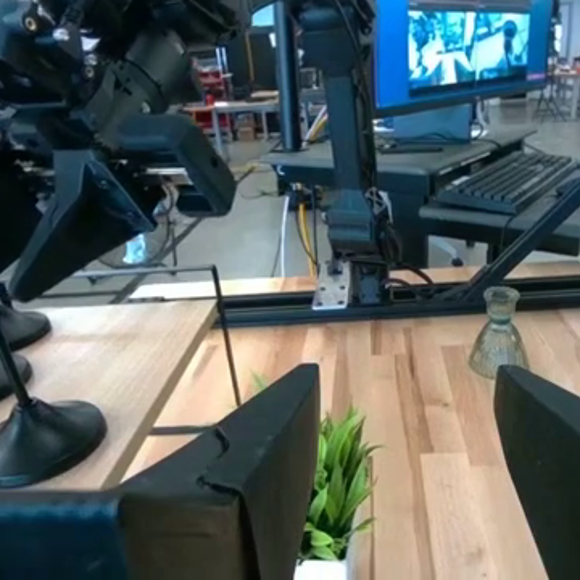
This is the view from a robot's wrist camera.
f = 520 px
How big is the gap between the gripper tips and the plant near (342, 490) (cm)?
24.6
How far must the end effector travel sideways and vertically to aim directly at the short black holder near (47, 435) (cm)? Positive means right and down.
[-18.7, 11.8]
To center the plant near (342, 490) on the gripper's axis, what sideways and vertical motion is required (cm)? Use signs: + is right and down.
[-2.3, 17.4]
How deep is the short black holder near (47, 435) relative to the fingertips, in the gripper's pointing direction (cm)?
14.9
